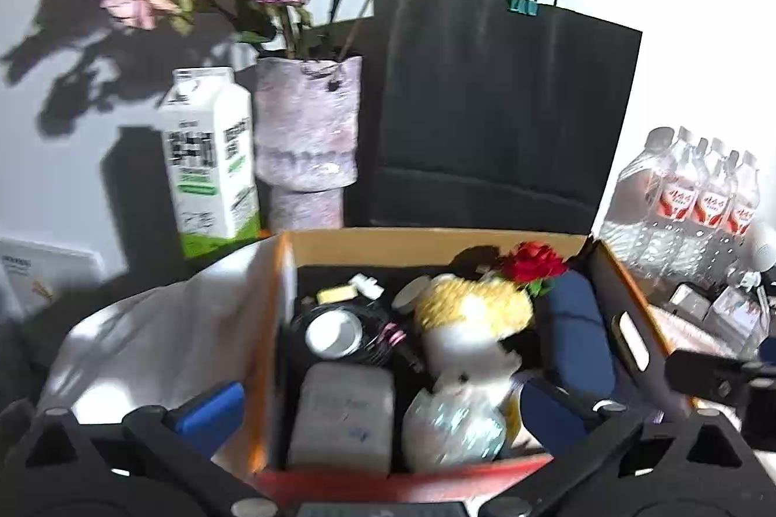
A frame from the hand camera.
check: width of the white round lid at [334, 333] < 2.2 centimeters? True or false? false
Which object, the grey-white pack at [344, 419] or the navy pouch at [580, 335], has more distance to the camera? the navy pouch
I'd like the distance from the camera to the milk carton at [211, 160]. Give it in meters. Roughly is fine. ~0.41 meters
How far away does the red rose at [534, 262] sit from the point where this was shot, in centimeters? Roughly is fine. ~35 centimeters
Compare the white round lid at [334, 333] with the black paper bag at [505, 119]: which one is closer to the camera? the white round lid
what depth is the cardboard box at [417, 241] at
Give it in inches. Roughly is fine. ~16 inches
